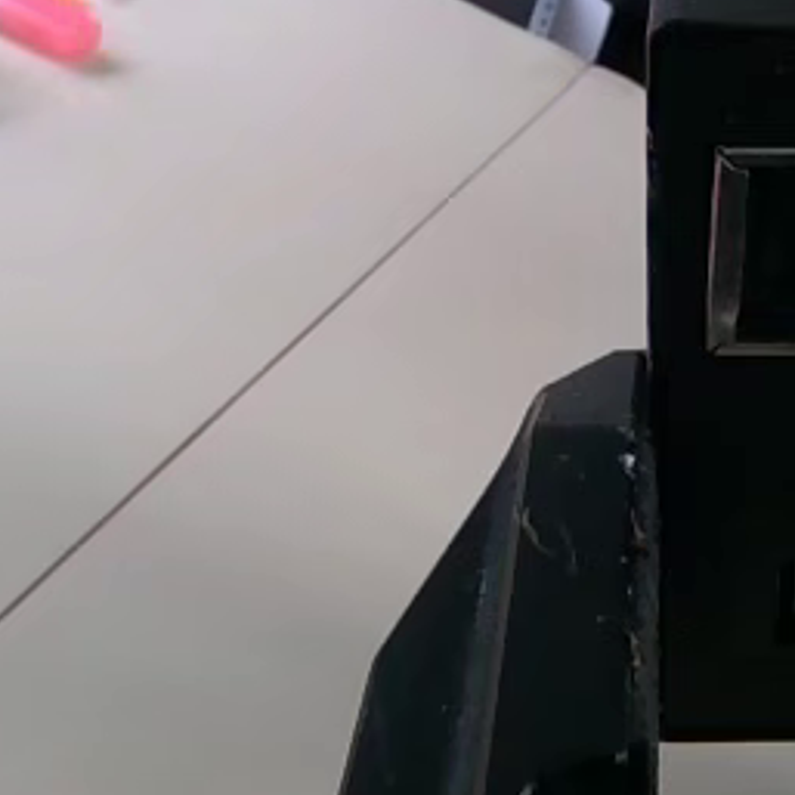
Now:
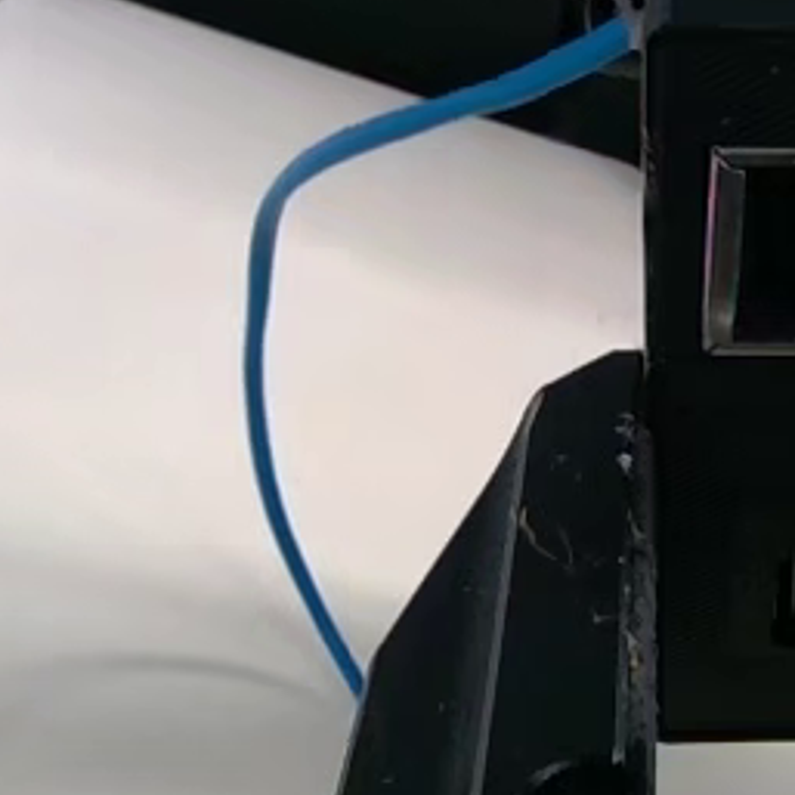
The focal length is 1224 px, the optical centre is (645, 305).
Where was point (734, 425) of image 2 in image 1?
moved
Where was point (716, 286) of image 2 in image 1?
moved
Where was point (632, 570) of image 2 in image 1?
on the gripper
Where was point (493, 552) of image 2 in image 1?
on the gripper
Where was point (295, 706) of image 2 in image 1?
out of view
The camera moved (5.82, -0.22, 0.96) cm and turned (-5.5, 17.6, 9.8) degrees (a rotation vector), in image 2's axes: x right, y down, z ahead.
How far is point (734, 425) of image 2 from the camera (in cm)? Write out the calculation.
Match in image 1: it moved, so can't triangulate
Depth ≈ 8.9 cm
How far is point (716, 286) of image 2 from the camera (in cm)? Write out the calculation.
Match in image 1: it moved, so can't triangulate
Depth ≈ 8.7 cm
